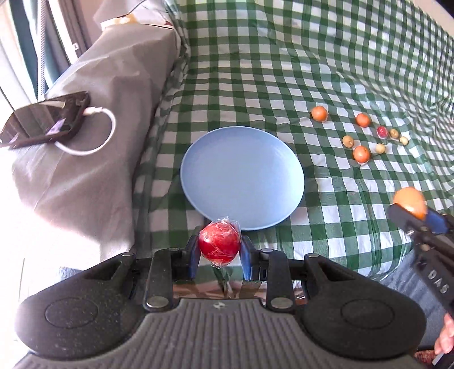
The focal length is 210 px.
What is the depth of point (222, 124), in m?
0.41
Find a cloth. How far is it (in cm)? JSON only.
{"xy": [284, 71], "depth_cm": 52.2}
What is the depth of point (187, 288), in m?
0.27
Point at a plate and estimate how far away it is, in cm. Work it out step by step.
Pixel: (243, 176)
Edges: (183, 158), (302, 196)
Span in pixels = sqrt((302 - 183)**2 + (196 - 158)**2) = 125 px
Real span ~ 19.8 cm
Depth = focal length * real span / span in pixels = 210 * 19.8 / 125 = 33.3 cm
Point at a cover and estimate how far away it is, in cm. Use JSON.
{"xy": [94, 136], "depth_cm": 20.9}
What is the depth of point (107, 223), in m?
0.21
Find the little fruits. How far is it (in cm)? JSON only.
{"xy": [362, 153], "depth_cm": 36.7}
